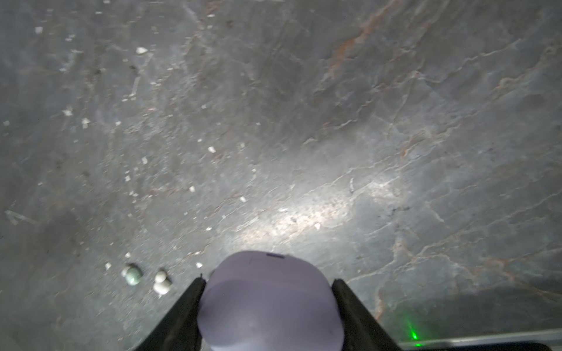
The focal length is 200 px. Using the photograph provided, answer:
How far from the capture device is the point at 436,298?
0.188 m

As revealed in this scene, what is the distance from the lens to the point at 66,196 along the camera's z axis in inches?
10.64

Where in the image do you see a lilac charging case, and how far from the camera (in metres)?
(271,300), 0.074 metres

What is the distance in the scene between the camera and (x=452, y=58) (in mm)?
134

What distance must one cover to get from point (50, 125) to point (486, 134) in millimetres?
432

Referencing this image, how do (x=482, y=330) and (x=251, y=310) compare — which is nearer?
(x=251, y=310)

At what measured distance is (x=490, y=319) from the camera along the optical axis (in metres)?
0.182

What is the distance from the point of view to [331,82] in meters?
0.155

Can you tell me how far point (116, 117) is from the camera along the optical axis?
0.694 feet

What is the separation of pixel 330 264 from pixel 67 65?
33.8 cm

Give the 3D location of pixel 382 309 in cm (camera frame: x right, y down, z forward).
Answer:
(11.9, 13.1, 20.6)

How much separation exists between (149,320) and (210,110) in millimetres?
330

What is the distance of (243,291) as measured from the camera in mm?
75

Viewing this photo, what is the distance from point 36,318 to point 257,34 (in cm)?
66.8

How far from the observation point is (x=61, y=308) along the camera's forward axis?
0.372 meters

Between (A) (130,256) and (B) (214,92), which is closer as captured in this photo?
(B) (214,92)

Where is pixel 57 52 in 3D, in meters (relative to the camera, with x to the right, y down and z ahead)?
(-0.220, -0.121, 0.205)
